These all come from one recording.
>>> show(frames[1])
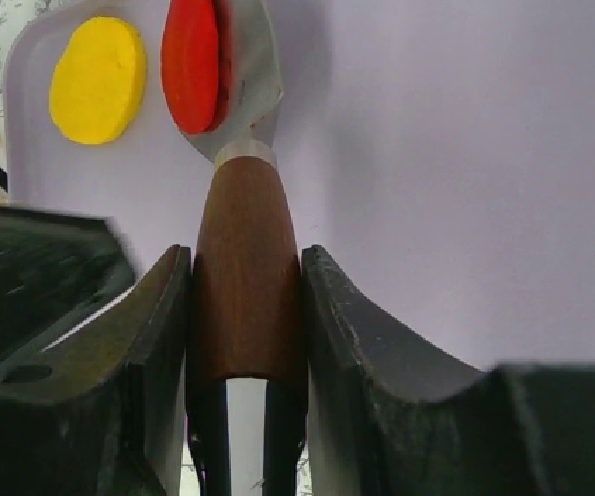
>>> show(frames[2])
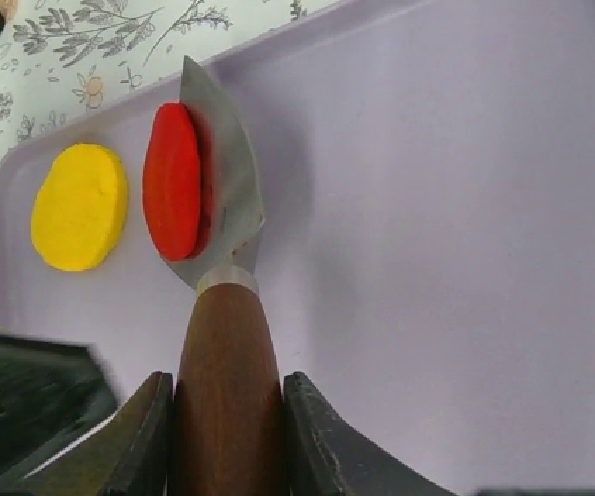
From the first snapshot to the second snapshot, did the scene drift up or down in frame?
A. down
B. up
A
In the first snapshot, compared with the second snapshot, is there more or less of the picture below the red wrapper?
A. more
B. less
A
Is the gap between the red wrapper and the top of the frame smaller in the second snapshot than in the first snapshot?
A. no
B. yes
A
